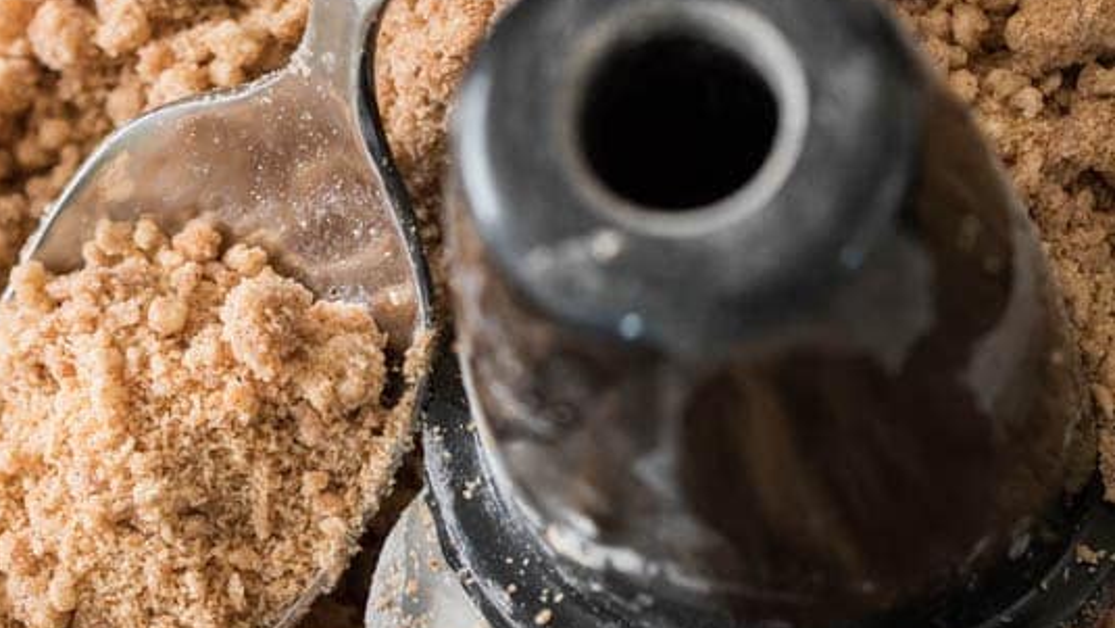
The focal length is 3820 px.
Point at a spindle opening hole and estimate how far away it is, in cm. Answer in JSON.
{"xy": [678, 122], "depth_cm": 34.5}
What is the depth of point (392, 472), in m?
0.408
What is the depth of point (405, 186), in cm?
41.6
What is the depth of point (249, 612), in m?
0.405
